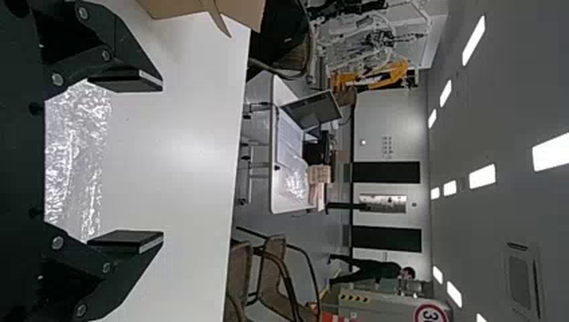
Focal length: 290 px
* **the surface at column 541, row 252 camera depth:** 298.5 cm
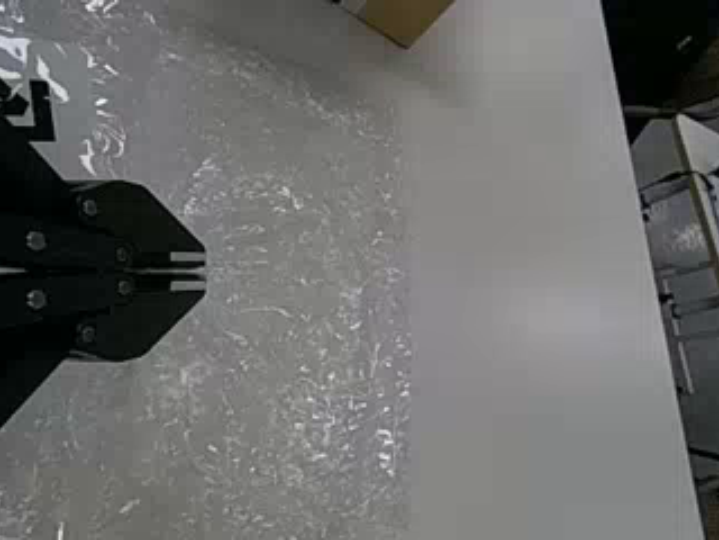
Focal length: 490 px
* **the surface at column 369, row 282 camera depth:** 29.8 cm
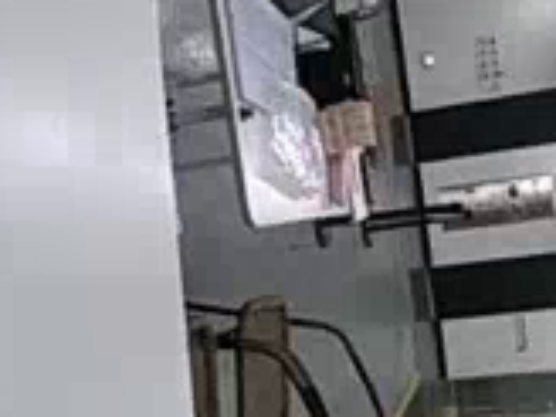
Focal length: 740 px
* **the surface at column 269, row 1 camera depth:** 144.1 cm
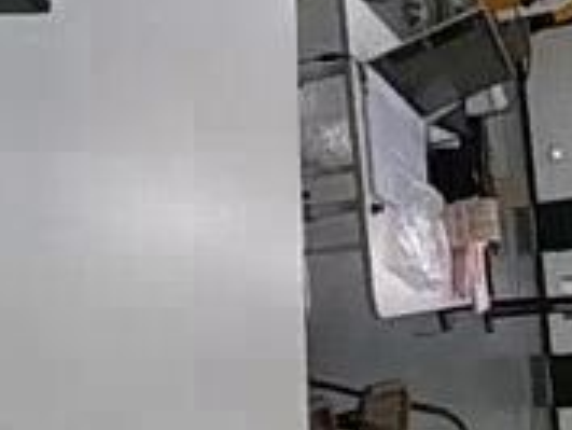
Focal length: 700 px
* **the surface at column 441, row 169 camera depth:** 164.4 cm
